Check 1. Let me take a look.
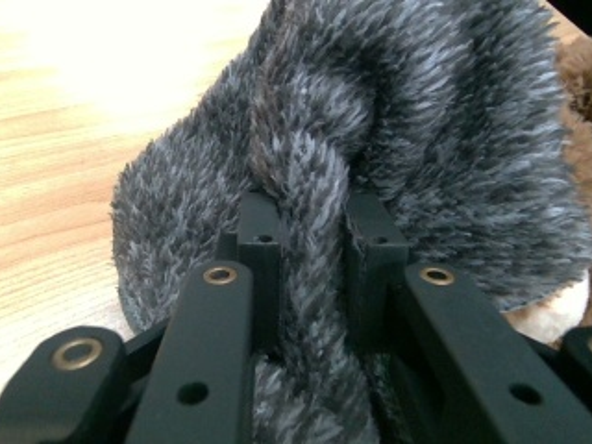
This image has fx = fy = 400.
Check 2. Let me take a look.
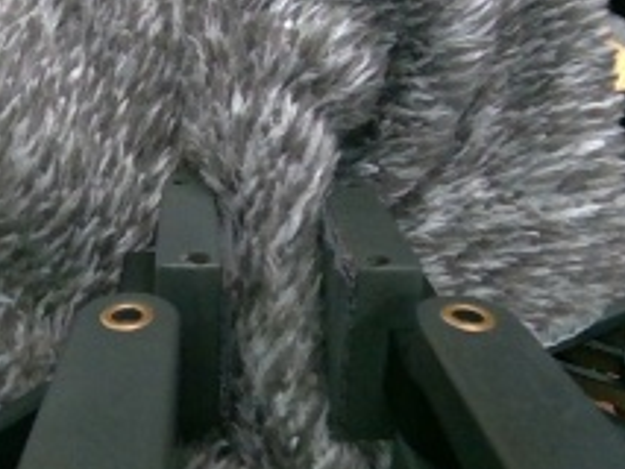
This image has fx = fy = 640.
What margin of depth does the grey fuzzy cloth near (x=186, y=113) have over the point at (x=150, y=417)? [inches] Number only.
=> 1.8
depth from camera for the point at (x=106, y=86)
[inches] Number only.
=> 4.4
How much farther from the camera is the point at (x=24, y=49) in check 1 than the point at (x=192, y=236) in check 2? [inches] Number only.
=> 5.7
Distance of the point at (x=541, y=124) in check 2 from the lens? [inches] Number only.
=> 4.8
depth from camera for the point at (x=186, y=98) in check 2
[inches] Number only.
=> 4.2
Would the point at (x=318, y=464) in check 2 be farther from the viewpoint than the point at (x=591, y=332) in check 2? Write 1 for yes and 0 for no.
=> 0
